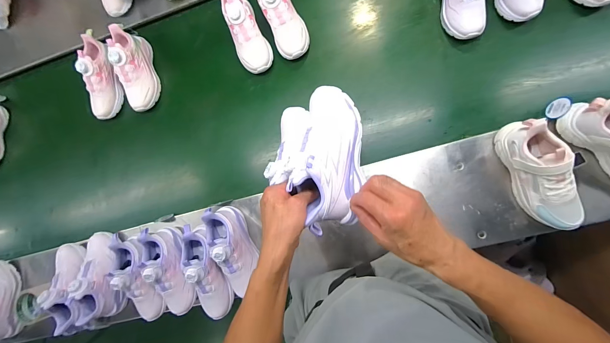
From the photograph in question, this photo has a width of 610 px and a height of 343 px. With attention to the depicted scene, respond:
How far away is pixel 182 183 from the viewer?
0.784m

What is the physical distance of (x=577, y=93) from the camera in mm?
616

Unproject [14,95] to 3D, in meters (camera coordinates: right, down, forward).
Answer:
(-0.988, -0.258, 0.925)

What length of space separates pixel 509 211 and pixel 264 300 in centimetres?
56.5

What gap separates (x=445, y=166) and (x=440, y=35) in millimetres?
323

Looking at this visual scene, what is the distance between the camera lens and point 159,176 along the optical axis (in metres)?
0.774

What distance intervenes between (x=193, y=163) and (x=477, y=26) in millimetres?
794

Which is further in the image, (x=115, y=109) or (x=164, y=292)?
(x=115, y=109)

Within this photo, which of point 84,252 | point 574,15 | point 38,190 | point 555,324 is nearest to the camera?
point 555,324

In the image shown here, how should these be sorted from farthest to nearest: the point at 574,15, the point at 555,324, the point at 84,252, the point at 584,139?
1. the point at 84,252
2. the point at 574,15
3. the point at 584,139
4. the point at 555,324

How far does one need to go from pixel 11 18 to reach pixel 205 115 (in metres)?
0.782

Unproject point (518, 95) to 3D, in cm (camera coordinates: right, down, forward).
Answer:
(49.3, -17.4, 62.8)

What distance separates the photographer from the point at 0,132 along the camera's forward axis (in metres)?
0.896

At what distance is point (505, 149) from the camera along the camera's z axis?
57.5 cm

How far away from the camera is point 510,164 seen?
58.4cm

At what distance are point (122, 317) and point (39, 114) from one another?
0.721 metres

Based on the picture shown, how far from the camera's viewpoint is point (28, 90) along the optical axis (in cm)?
91.5

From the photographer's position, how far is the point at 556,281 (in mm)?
1116

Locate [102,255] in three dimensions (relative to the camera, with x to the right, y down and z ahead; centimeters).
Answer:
(-53.8, 22.4, 72.2)

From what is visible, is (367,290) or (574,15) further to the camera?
(574,15)

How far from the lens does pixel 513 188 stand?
1.947ft

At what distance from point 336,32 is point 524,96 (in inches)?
18.71

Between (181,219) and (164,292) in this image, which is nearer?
(164,292)
